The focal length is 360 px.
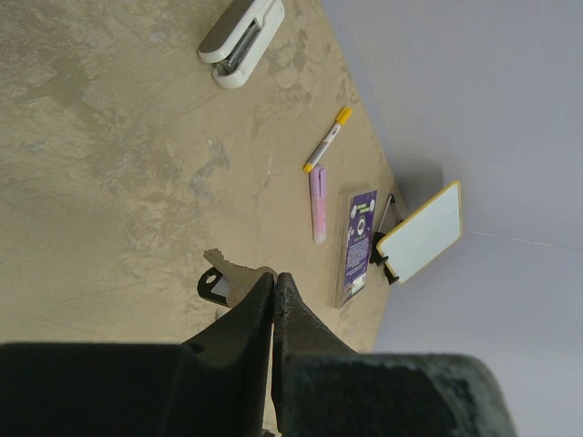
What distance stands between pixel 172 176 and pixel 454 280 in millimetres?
861

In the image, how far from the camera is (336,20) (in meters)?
0.46

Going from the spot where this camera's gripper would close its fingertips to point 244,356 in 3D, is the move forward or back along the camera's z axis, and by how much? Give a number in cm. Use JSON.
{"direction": "back", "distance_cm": 8.0}

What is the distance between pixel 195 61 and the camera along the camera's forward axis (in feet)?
0.97

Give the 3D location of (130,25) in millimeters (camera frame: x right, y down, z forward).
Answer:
(-115, -136, 244)

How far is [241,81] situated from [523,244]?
89.7 centimetres

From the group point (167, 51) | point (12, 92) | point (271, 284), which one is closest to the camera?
point (271, 284)

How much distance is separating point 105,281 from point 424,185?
0.71 meters

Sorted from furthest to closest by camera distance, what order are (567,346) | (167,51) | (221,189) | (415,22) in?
(567,346)
(415,22)
(221,189)
(167,51)

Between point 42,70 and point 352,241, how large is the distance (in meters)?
0.49

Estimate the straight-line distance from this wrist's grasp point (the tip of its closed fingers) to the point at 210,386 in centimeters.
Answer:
10.6

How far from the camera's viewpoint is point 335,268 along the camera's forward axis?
1.985 feet

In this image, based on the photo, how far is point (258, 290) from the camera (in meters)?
0.12

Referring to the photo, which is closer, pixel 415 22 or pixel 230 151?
pixel 230 151

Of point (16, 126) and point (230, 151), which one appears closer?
point (16, 126)

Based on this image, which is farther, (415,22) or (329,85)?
(329,85)

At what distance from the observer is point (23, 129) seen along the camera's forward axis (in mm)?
203

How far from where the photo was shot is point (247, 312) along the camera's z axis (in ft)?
0.32

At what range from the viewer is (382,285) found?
35.06 inches

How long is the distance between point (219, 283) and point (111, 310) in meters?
0.15

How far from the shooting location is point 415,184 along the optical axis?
32.45 inches

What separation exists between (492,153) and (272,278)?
0.62 meters

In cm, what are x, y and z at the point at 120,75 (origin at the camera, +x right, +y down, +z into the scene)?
(-12.3, -10.2, 24.5)

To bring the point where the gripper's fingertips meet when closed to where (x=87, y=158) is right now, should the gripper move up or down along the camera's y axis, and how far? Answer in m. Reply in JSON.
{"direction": "up", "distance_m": 0.067}

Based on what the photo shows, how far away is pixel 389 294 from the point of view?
0.98 m

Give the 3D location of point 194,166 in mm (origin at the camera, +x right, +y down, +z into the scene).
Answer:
(-91, -49, 315)

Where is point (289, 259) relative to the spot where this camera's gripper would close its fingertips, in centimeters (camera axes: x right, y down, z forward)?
(-0.1, 2.7, 33.6)
